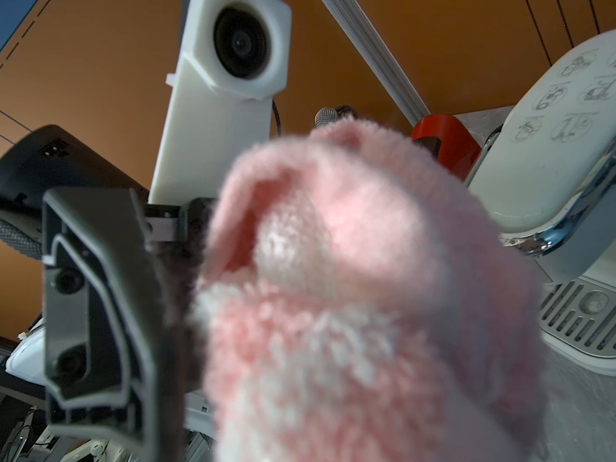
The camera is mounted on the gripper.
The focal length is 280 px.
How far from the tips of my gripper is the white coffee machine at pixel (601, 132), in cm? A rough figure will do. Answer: 24
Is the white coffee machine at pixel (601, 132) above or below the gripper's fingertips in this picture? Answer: above
